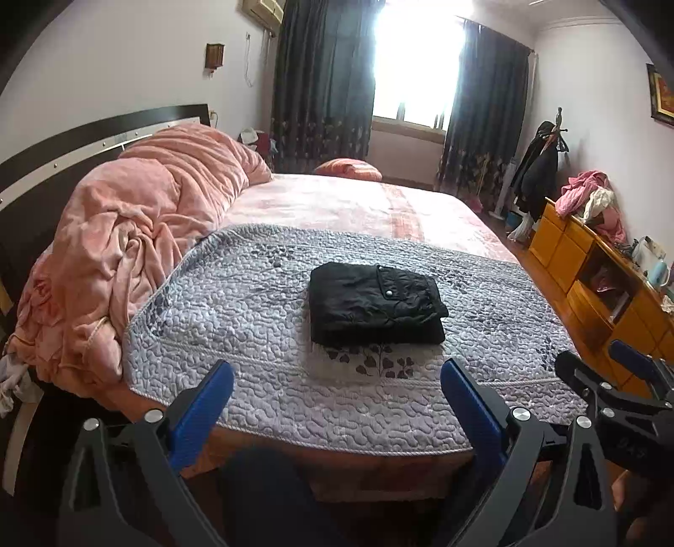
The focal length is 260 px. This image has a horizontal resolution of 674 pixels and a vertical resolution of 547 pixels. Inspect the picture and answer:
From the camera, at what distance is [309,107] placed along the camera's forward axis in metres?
2.74

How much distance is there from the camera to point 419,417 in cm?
45.6

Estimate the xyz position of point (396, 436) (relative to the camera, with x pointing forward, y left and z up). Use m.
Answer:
(0.423, -0.114, -0.283)

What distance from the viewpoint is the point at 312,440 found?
1.346 feet

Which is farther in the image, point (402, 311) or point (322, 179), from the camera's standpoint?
point (322, 179)

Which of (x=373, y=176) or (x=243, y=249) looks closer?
(x=243, y=249)

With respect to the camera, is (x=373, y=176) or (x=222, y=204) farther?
(x=373, y=176)

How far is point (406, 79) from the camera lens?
253.9cm

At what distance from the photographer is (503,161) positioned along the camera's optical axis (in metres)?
2.89

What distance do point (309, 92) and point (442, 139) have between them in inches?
74.79

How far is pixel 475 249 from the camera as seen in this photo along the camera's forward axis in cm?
107.6

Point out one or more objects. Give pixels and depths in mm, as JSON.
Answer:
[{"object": "black pants", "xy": [375, 304], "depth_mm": 574}, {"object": "rumpled pink blanket", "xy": [126, 244], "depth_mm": 498}, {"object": "grey quilted mat", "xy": [235, 319], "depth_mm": 595}]

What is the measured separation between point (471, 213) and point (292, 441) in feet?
5.50

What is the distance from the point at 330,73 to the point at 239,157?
230.3cm

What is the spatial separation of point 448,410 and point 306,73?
360.8 centimetres

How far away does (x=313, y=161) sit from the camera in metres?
3.17

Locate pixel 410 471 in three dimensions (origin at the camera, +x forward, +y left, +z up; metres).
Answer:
(0.408, -0.150, -0.373)

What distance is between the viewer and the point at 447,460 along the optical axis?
398 mm
